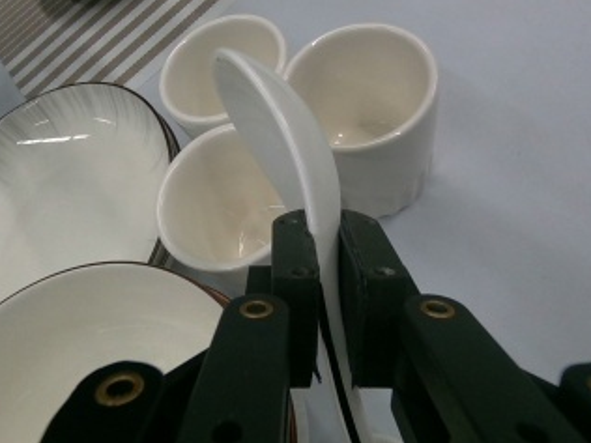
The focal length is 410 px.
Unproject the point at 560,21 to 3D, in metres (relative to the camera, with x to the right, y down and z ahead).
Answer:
(0.145, -0.110, 0.223)

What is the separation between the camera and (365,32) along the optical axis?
0.169 metres

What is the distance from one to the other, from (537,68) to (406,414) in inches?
8.46

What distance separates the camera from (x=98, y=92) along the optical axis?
0.250 metres

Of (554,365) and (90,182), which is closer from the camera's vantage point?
(554,365)

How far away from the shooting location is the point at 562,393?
57 mm

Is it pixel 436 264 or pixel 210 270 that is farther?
pixel 436 264

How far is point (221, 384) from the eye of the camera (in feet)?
0.173

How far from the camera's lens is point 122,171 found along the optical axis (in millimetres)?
250

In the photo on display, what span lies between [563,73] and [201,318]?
21.5 cm

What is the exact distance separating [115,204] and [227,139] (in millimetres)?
113

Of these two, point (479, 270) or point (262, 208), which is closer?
point (479, 270)

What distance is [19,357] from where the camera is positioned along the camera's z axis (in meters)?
0.146

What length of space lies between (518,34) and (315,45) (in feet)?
0.433

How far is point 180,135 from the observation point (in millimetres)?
269

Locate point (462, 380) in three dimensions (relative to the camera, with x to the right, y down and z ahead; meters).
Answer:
(0.022, 0.021, 0.054)

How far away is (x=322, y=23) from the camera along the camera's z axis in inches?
10.72
